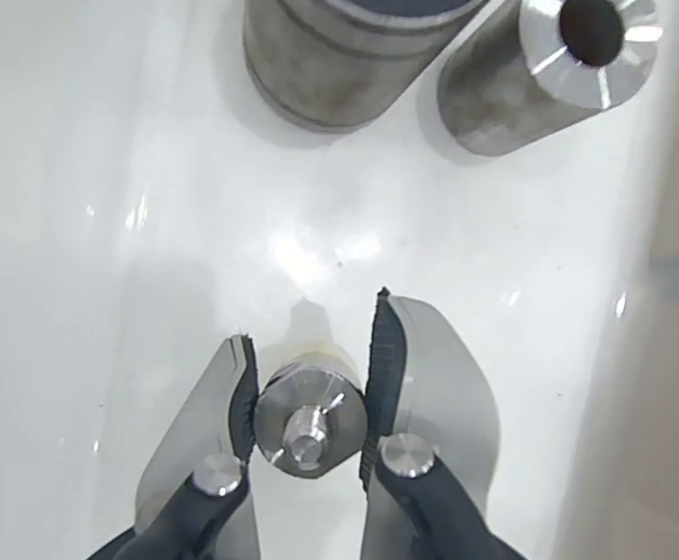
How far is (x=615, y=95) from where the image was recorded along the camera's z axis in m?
0.129

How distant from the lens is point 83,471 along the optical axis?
0.153m

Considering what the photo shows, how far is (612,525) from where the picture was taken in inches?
6.72

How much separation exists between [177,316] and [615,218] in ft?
0.510

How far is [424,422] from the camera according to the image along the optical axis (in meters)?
0.097

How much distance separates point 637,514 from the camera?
16.2 centimetres

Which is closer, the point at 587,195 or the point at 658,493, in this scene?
the point at 658,493

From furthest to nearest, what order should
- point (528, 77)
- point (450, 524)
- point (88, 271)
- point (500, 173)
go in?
point (500, 173) → point (88, 271) → point (528, 77) → point (450, 524)

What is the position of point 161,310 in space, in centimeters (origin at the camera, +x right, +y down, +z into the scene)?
(-5.6, 1.0, 15.8)

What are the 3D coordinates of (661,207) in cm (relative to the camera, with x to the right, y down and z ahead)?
(11.2, -2.6, 18.2)

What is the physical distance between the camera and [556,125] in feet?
0.461

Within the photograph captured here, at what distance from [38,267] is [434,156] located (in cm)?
12.6

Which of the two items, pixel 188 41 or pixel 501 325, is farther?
pixel 501 325

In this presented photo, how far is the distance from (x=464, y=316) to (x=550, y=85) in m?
0.078

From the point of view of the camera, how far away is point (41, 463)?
148mm

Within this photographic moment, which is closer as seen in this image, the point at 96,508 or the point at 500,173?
the point at 96,508

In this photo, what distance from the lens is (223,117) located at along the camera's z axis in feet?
0.527

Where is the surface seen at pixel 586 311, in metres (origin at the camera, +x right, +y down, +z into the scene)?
(0.088, 0.012, 0.186)

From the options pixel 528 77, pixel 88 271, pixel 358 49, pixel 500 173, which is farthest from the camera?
pixel 500 173

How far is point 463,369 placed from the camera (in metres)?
0.102

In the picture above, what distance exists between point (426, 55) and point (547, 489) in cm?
15.6

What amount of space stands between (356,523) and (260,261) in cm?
9.7

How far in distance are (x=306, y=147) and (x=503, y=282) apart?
80 mm
